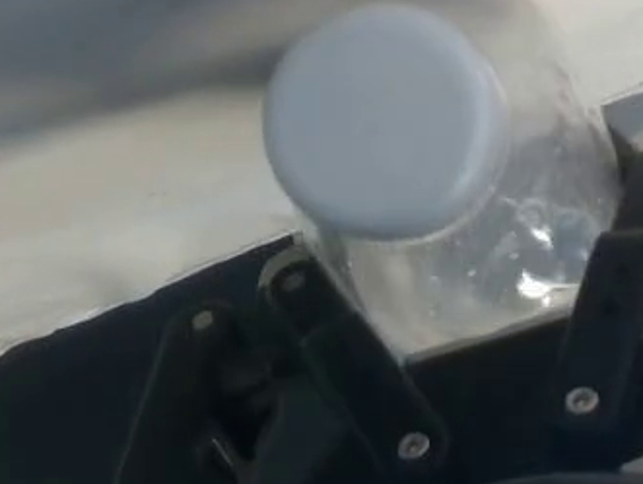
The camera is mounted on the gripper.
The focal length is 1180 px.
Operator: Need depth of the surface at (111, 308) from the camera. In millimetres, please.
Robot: Roughly 874 millimetres from the viewpoint.
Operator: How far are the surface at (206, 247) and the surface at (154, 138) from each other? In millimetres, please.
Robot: Close to 366 millimetres.
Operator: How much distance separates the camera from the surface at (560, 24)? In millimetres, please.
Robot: About 336 millimetres.
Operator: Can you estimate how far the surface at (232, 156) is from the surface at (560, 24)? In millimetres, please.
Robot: Best guess: 103 millimetres.
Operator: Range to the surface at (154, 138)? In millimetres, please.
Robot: The surface at (154, 138) sits about 284 millimetres away.
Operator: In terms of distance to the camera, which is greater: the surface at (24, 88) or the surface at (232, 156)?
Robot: The surface at (232, 156).
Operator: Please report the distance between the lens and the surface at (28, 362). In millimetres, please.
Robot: The surface at (28, 362) sits about 899 millimetres away.
